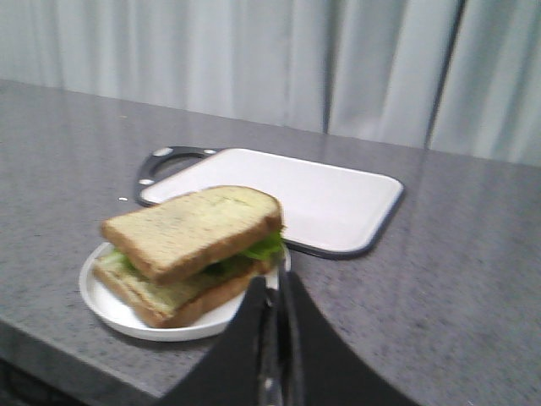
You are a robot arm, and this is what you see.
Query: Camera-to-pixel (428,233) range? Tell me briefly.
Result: Close to 48.1 cm.
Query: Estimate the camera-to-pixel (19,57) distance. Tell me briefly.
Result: Roughly 119.3 cm from the viewpoint.
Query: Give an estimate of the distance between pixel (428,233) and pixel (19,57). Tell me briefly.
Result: ~121.9 cm
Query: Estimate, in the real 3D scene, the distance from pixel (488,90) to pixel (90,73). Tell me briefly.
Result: Close to 92.0 cm.
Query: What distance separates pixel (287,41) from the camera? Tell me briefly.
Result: I'd estimate 80.3 cm.
